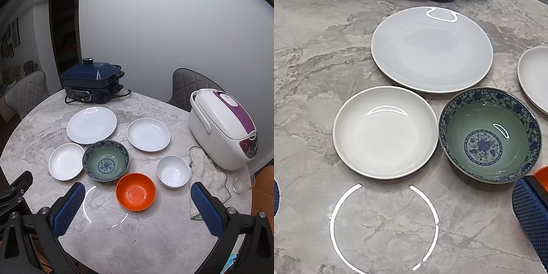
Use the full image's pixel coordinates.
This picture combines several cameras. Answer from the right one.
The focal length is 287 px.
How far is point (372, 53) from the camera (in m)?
0.50
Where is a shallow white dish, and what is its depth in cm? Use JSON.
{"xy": [385, 131], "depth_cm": 43.4}
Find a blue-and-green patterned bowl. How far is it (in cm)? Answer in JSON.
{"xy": [490, 141], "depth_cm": 41.2}
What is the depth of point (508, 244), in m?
0.33
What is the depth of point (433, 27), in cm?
55.7
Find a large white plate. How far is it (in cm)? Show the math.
Pixel: (431, 50)
Edges: (370, 45), (493, 54)
Span in the image = sqrt((493 - 370)**2 + (54 - 45)**2) = 123 px
Real span ~ 23.2 cm
Depth = focal length * real span / span in the image = 287 * 23.2 / 123 = 54.1 cm
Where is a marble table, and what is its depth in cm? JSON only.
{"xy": [274, 78], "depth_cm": 50.0}
